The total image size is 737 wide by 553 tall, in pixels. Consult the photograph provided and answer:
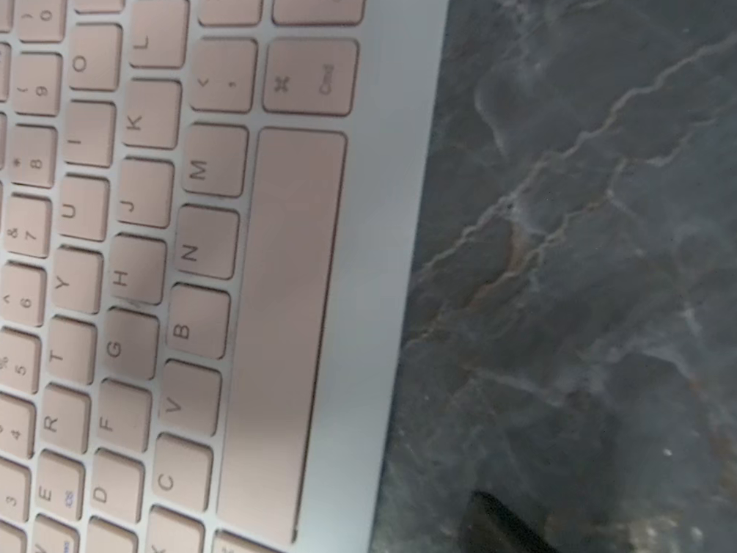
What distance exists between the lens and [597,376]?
106 millimetres

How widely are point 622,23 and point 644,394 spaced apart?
6.1 cm

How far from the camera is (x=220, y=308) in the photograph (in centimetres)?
11.2

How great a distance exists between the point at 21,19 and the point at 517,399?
0.472ft

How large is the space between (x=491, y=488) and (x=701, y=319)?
0.149 ft

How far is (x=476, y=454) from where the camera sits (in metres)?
0.11

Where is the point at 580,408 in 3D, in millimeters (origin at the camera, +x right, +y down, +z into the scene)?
(37, 22, 107)

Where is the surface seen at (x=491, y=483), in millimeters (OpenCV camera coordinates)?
(22, 38, 109)

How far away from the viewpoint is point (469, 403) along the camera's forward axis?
10.8 centimetres

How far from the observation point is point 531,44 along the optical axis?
10.2cm

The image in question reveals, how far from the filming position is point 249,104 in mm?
106

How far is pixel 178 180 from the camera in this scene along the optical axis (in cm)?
11.1

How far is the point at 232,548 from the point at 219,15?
11.7cm

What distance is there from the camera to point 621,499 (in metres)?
0.11

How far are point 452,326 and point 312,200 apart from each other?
0.04 meters

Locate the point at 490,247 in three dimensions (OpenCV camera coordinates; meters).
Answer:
(0.022, -0.005, 0.106)

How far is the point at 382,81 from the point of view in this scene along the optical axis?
0.341 feet

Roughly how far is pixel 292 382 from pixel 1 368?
0.285 ft
